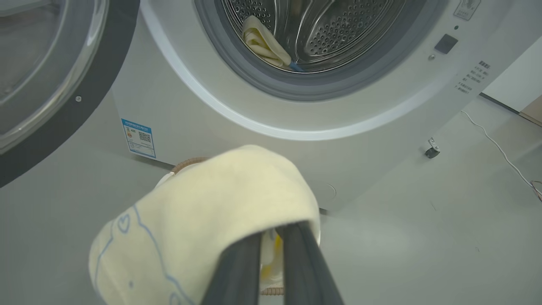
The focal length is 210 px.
Please compare pixel (376, 212) and pixel (71, 67) and say which is nearer to the camera. Reply in plain English.
=> The nearer to the camera, of pixel (376, 212) and pixel (71, 67), is pixel (71, 67).
What's the depth to pixel (327, 84)? Reply in plain English.
=> The estimated depth of pixel (327, 84) from the camera is 35.1 cm.
Can you measure pixel (494, 56) to pixel (76, 268)? Reply in plain English.
=> Straight-line distance, pixel (494, 56) to pixel (76, 268): 76.5 cm.
Which is the far one, pixel (424, 66) or pixel (76, 268)? Reply in plain English.
=> Between pixel (424, 66) and pixel (76, 268), the one lying at greater depth is pixel (76, 268).
What's the depth to pixel (425, 87)? Reply in plain English.
=> The image puts pixel (425, 87) at a depth of 32.3 cm.
Can you tell how far pixel (494, 56) is from the camera? Reply in plain English.
=> Pixel (494, 56) appears at a camera distance of 26.6 cm.
need distance pixel (71, 67) to pixel (376, 212)
Reply in plain English.
=> The vector from pixel (71, 67) to pixel (376, 212) has a length of 77.4 cm.
how far between pixel (424, 66) and pixel (425, 87)
Reply in plain English.
=> Straight-line distance, pixel (424, 66) to pixel (425, 87): 3.4 cm.
